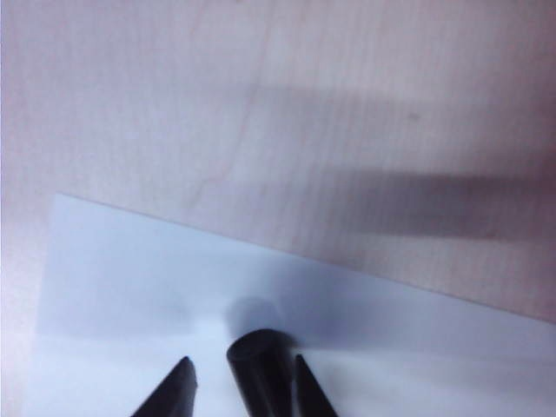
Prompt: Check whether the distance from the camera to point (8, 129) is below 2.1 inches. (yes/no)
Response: no

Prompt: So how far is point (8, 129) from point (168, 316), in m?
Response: 0.068 meters

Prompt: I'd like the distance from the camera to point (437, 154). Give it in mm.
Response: 104 millimeters

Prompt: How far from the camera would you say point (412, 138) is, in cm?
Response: 10.3 centimeters

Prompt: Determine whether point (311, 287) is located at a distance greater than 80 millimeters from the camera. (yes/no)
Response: yes

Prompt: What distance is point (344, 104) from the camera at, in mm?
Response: 103 millimeters

